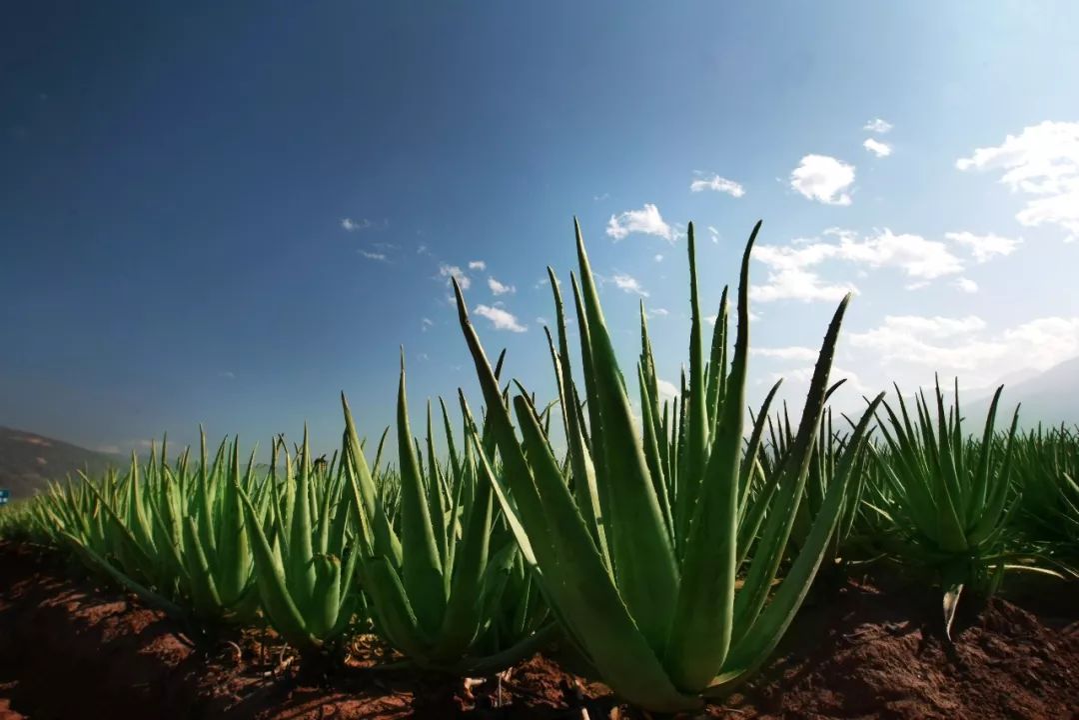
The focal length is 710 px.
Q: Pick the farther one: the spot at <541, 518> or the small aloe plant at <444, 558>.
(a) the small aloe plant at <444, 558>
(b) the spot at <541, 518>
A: a
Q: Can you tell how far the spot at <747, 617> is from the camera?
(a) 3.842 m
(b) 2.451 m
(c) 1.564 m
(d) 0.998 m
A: d
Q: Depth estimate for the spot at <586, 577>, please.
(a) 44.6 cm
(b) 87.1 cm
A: b
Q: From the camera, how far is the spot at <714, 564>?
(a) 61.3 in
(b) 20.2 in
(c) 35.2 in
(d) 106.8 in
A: c
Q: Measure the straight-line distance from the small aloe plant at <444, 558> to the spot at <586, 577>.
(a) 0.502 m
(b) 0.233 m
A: a
